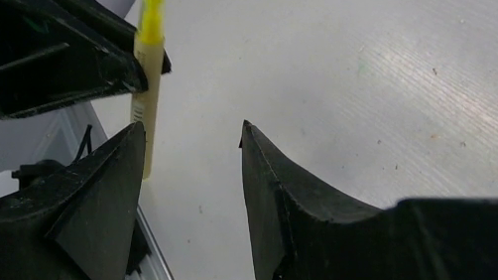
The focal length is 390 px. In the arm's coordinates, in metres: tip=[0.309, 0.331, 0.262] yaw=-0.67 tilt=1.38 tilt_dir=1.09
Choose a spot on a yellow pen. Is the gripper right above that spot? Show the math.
Yellow pen: at (150, 36)
Where the gripper would land: (414, 200)
Offset right in the image ≈ 0.007 m (measured in the arm's xy plane; from this camera angle, the point appears left of the landing spot)
Offset up in the image ≈ 0.028 m
Image right, in the arm's axes = (cos(yaw), sin(yaw)) = (cos(-0.67), sin(-0.67)) = (0.784, -0.621)
Image up, in the arm's axes = (-sin(yaw), cos(yaw)) = (0.621, 0.784)
Move = offset right · image right + offset up · image up = 0.007 · (0.784, -0.621) + 0.028 · (0.621, 0.784) = (0.023, 0.018) m
Target = tip + move = (0.309, 0.331) + (0.023, 0.018) = (0.332, 0.349) m
Distance to move = √(0.023² + 0.018²) = 0.029 m
Lined up (within 0.02 m)? 0.029 ≥ 0.02, so no
